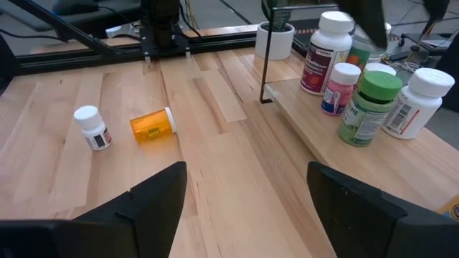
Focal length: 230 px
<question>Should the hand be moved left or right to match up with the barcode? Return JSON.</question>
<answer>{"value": "right"}</answer>
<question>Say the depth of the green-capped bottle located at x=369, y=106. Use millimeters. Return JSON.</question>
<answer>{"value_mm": 292}</answer>
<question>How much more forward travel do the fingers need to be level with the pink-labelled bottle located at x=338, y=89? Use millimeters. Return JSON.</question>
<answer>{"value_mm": 256}</answer>
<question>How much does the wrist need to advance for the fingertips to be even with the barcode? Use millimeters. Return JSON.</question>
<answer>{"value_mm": 210}</answer>
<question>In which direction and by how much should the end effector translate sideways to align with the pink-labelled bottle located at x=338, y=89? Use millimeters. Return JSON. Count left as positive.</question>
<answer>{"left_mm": -155}</answer>
